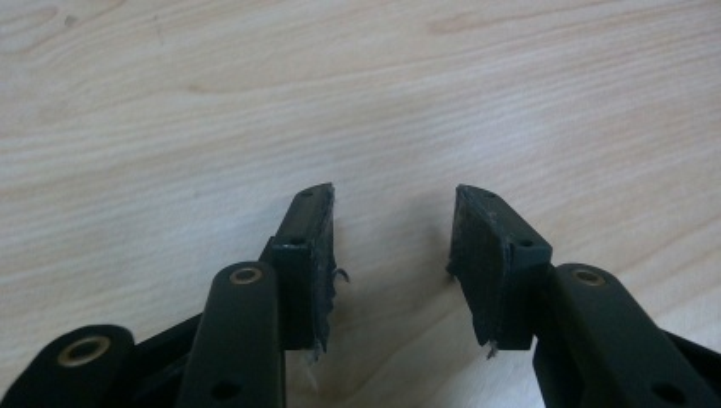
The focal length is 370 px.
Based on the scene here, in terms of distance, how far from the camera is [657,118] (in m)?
0.127

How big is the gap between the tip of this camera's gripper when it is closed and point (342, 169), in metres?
0.025

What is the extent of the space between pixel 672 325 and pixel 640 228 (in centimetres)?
2.8

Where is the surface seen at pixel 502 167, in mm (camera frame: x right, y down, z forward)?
(46, -12, 120)

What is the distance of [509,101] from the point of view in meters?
0.129

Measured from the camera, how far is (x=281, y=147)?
121mm

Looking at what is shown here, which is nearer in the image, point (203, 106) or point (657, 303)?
point (657, 303)

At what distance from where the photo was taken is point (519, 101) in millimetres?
129

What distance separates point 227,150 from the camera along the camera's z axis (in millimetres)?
121

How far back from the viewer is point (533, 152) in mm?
122

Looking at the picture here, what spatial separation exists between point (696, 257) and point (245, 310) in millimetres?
130

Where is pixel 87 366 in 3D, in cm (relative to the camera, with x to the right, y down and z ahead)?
(-4.0, 2.4, 5.3)

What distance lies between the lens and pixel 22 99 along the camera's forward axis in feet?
0.414

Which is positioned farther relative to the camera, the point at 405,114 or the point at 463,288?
the point at 405,114

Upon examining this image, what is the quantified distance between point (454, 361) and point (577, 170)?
0.073 metres

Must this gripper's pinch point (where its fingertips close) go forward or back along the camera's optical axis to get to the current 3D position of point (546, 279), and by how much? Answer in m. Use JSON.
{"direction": "back", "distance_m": 0.044}

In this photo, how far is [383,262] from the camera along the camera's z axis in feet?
0.357

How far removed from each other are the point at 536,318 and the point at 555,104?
88 mm

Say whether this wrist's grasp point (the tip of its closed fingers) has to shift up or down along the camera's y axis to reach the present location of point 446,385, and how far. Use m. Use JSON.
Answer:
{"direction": "down", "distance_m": 0.041}

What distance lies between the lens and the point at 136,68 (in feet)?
0.430

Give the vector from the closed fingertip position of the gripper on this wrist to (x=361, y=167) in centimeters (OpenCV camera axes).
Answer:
(-0.9, -1.9, 0.6)

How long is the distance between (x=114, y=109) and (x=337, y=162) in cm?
7.9

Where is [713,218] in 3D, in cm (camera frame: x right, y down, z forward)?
(11.0, 0.4, 11.5)
